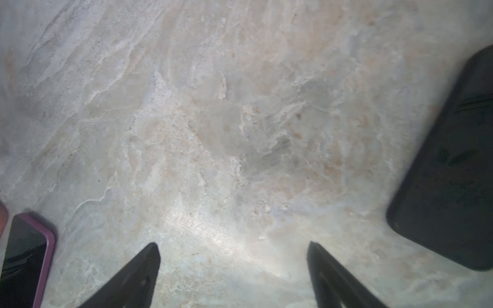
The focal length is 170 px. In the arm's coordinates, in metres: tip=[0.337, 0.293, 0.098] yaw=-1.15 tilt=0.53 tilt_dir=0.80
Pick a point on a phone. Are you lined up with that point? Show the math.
Phone: at (31, 240)
Spot straight below the gripper: (249, 208)
Error right in the image ~ -0.292 m
Error up in the image ~ -0.052 m
Image right, in the arm's axes = (cos(yaw), sin(yaw)) = (cos(-1.15), sin(-1.15)) = (0.408, -0.913)
Image up, in the arm's axes = (-sin(yaw), cos(yaw)) = (0.913, 0.408)
Move = error right * image right + error up * image up = -0.292 * (0.408, -0.913) + (-0.052) * (0.913, 0.408) = (-0.167, 0.245) m
Target = tip + move = (0.337, 0.293) + (-0.167, 0.245) = (0.170, 0.538) m
Length of the move = sqrt((-0.167)**2 + 0.245**2) = 0.297 m
Lined up (within 0.02 m)? 0.297 >= 0.02, so no
